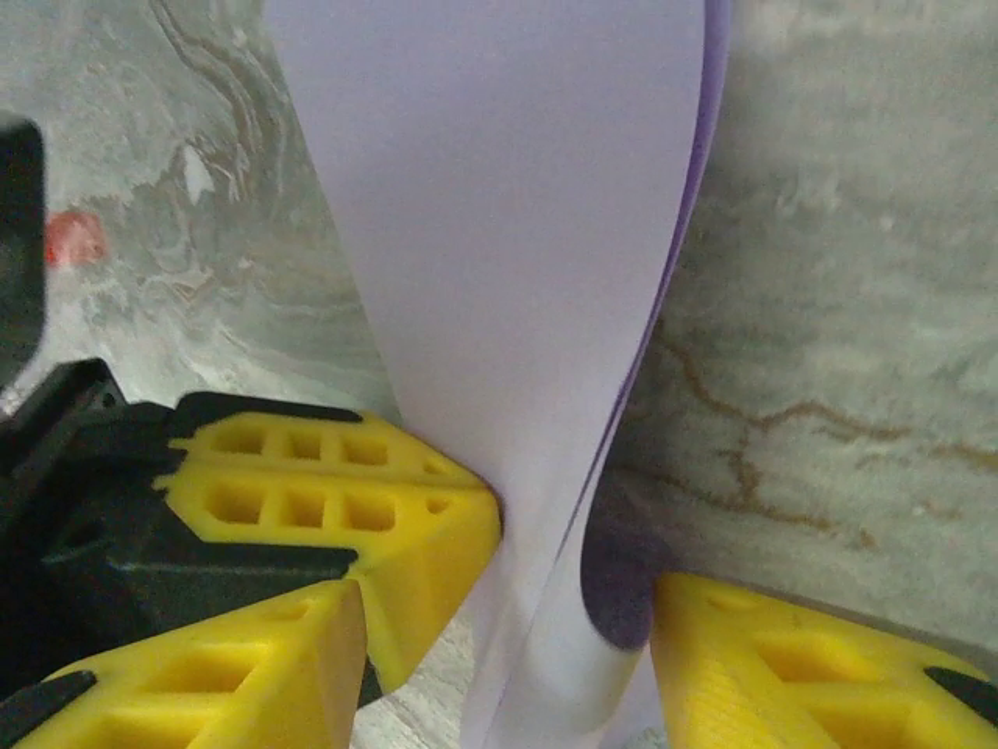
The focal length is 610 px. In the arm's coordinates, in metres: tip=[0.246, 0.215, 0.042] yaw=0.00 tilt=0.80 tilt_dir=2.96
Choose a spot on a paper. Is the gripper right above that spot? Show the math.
Paper: pixel (501, 147)
Going straight down, the gripper lands at: (617, 531)
Gap right in the picture ≈ -0.026 m
Gap up in the picture ≈ 0.068 m
Picture right, in the arm's axes = (cos(yaw), sin(yaw)) = (cos(0.00), sin(0.00)) = (1.000, 0.000)
Picture up, in the arm's axes = (-sin(yaw), cos(yaw)) = (0.000, 1.000)
Move = gap right × picture right + gap up × picture up = -0.026 × (1.000, 0.000) + 0.068 × (0.000, 1.000) = (-0.026, 0.068) m
New position = tip + move = (0.246, 0.215) + (-0.026, 0.068) = (0.220, 0.283) m
Length of the move = √((-0.026)² + 0.068²) = 0.073 m
Lined up (within 0.02 m)? 0.073 ≥ 0.02, so no
